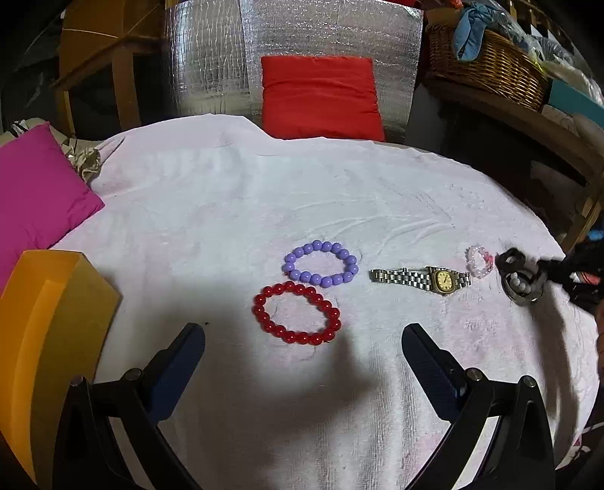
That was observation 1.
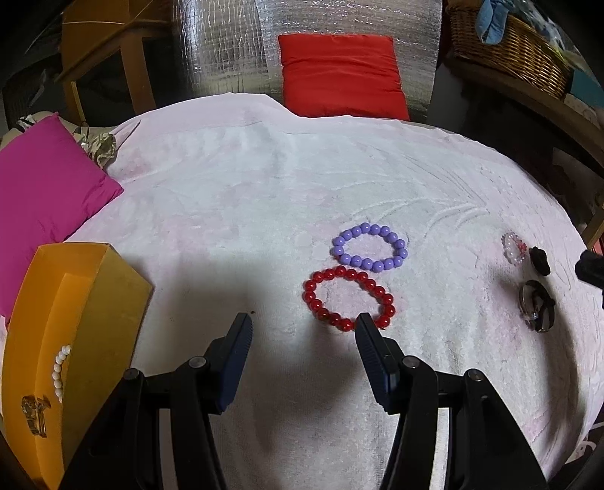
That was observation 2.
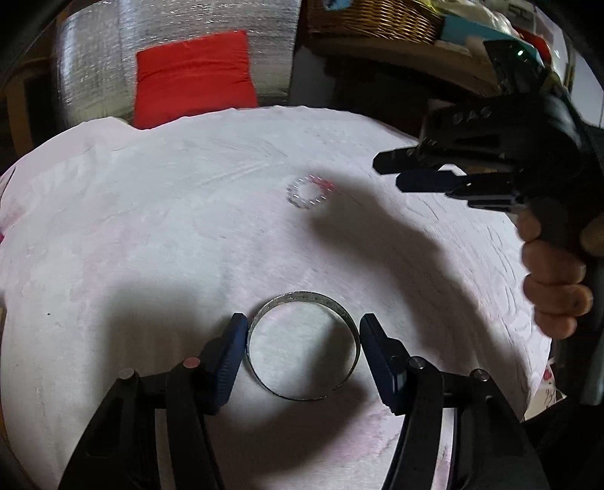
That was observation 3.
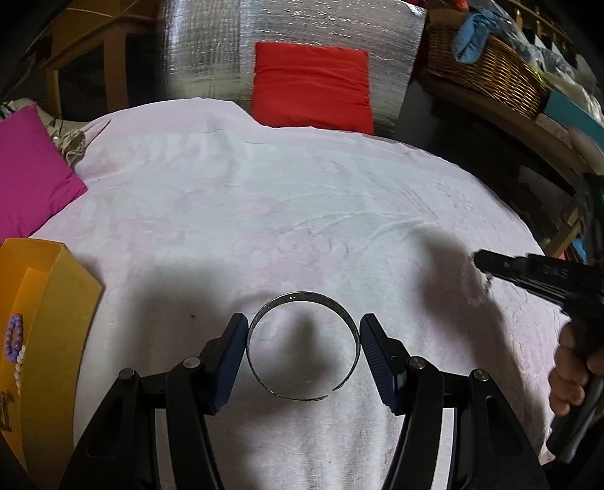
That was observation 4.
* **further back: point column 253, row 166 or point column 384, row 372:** point column 253, row 166
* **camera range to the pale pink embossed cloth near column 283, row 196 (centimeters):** 27.1
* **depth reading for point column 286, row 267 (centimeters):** 20.1
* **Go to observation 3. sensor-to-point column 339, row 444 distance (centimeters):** 9.0
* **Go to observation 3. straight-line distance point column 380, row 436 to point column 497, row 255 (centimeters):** 24.9
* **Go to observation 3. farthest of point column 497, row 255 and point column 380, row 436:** point column 497, row 255
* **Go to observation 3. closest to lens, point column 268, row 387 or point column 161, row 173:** point column 268, row 387
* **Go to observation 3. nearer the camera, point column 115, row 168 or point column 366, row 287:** point column 366, row 287
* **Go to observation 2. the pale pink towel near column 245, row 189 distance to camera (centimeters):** 26.8
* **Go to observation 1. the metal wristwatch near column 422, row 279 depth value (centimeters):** 19.5
